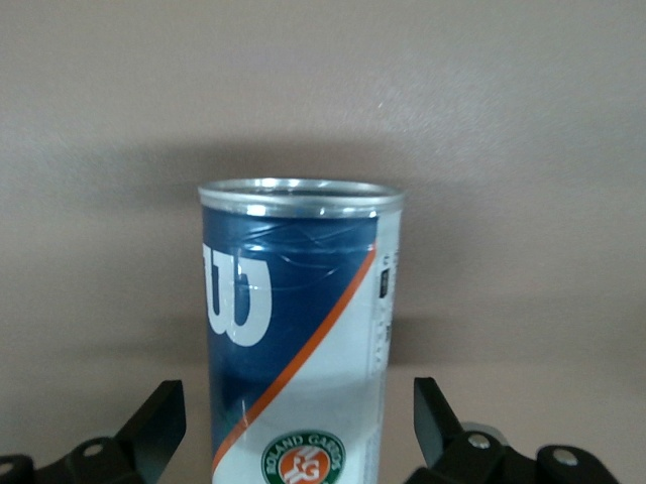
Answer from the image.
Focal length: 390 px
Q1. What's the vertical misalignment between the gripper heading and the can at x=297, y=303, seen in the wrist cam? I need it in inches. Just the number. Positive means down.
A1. -1.8

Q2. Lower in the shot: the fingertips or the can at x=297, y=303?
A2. the fingertips

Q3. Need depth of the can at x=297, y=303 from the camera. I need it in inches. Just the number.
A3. 4.7

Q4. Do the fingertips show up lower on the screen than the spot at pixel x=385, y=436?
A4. no

